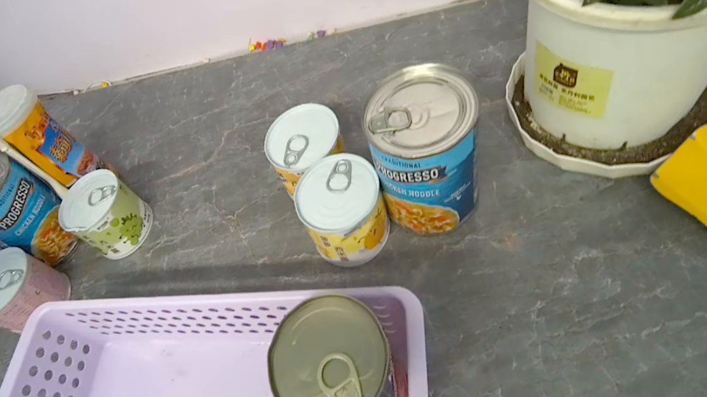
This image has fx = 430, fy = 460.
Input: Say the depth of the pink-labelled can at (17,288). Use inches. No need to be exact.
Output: 17 in
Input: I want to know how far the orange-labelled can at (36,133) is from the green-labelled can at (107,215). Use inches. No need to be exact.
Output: 4 in
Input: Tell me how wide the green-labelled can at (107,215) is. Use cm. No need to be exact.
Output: 9 cm
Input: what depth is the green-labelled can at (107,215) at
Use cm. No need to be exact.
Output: 44 cm
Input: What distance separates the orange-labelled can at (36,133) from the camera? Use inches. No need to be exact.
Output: 18 in
